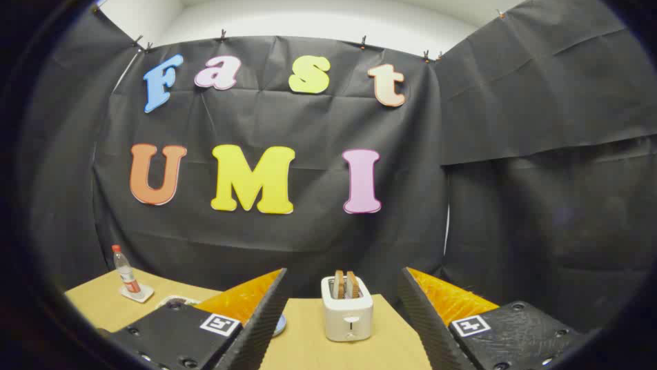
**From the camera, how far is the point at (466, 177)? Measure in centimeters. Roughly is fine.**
about 78 cm

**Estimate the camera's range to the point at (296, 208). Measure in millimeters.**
about 882 mm

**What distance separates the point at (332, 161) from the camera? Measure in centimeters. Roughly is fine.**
about 93 cm

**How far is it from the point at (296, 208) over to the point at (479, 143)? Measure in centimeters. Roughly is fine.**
about 77 cm

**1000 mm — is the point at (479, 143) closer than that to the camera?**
yes

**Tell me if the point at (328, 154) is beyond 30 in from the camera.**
yes

